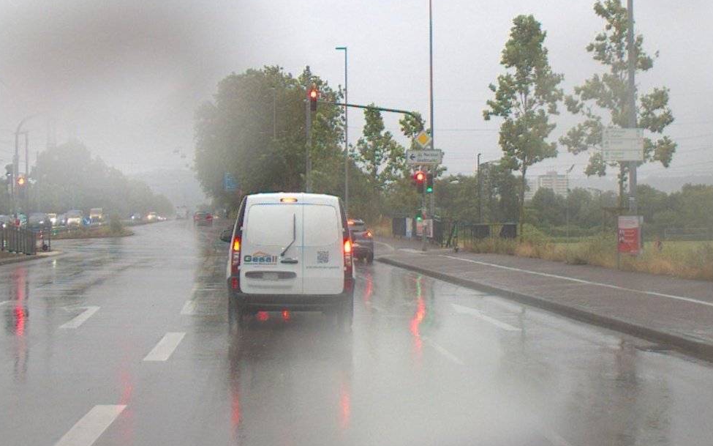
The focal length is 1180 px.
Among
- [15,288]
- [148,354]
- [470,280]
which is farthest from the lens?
[15,288]

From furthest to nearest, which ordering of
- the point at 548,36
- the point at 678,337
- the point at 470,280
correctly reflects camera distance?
1. the point at 548,36
2. the point at 470,280
3. the point at 678,337

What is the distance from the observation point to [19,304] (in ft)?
161

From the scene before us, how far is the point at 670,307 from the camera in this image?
58.2 ft

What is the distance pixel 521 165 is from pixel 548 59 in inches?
169

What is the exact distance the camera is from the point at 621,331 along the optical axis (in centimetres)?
1575

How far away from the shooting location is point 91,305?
74325 millimetres

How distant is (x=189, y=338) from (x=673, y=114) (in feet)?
72.0

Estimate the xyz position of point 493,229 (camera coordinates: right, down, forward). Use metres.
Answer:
(5.89, 0.28, 50.74)

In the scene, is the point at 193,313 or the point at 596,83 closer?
the point at 193,313

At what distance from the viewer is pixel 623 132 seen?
28668mm

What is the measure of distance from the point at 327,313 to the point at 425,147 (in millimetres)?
35119

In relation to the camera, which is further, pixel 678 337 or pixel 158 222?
pixel 158 222

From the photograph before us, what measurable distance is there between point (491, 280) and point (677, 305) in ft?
27.3

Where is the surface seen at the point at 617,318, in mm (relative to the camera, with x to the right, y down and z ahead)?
(3709, 1301, 16780)

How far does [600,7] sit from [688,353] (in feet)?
71.5

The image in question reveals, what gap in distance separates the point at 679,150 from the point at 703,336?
66.2ft

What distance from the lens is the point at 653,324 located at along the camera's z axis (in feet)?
51.6

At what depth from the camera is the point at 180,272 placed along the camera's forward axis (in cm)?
1558

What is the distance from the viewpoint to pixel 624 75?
3361 cm

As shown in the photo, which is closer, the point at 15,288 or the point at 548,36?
the point at 15,288

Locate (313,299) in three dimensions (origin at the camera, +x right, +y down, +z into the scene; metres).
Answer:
(-0.57, 0.97, 15.58)

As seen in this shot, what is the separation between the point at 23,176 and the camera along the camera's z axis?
161ft
